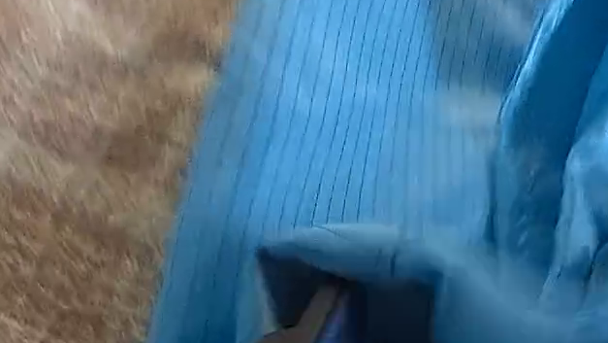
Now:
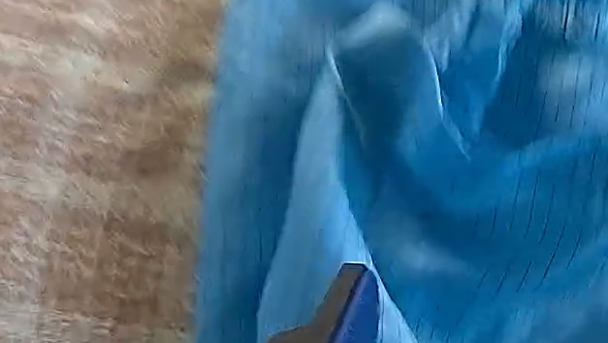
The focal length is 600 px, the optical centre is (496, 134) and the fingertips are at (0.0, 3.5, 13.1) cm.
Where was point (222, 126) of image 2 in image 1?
[217, 128]
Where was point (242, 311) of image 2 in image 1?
out of view
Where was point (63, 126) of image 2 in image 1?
[26, 78]
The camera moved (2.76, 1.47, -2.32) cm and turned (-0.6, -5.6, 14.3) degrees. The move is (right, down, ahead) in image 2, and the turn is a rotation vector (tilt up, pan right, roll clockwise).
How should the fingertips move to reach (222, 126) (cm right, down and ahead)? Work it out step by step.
Same point in image 1: (217, 128)
Lens distortion: large, but it mostly cancels out here
Corrected for the turn = (217, 128) rotated by (0.6, 5.6, -14.3) degrees = (291, 181)
Shift in x = 291 - 222 = 69 px
Pixels from centre = 291 - 496 = -205 px
Depth = (focal length × move right - pixels from centre × move ahead) / shift = (600 × 2.76 - (-205) × (-2.32)) / 69 = (1656 - 475.6) / 69 = 1180.4 / 69 = 17.1 cm
Right of the camera ≈ -8.4 cm
Down from the camera ≈ -0.2 cm
From the fingertips = (right, down, depth) - fingertips = (-8.4, -0.2, 17.1) - (0.0, 3.5, 13.1) = (-8.4, -3.7, 4.0) cm
Is that point where the fingertips would close? no
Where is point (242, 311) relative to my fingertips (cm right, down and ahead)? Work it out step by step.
Same point in image 1: out of view, so can't triangulate
Depth by eye ≈ 15.1 cm
Right of the camera ≈ -7.0 cm
Down from the camera ≈ 4.9 cm
From the fingertips = (right, down, depth) - fingertips = (-7.0, 4.9, 15.1) - (0.0, 3.5, 13.1) = (-7.0, 1.4, 2.0) cm
Is that point where the fingertips would close? no
